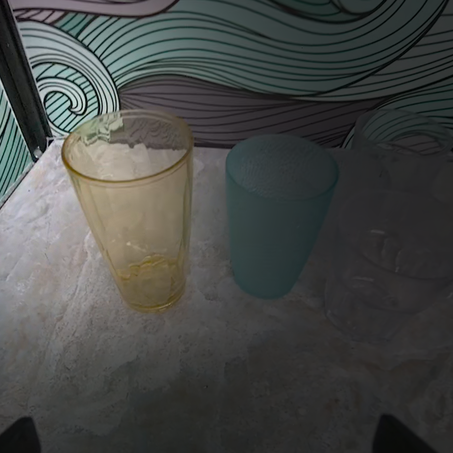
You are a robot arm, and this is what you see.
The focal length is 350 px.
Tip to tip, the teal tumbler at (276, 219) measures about 12.7 cm.
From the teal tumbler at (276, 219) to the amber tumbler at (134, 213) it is 9.3 cm.
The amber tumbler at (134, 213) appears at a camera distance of 21.4 cm.
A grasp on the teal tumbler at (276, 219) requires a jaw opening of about 6.9 cm.
